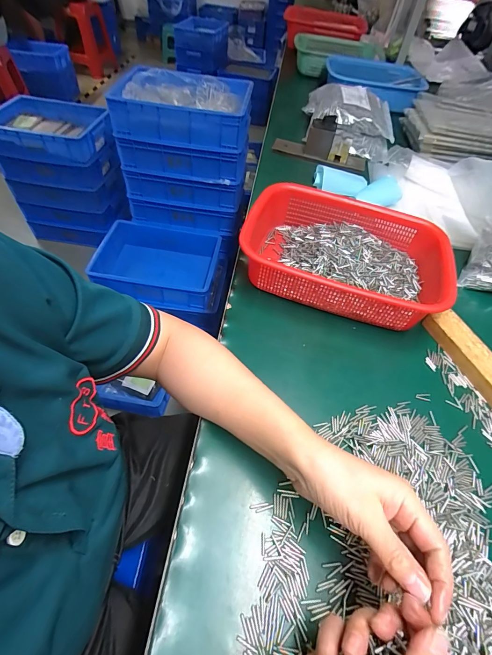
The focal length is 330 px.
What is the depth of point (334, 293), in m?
0.46
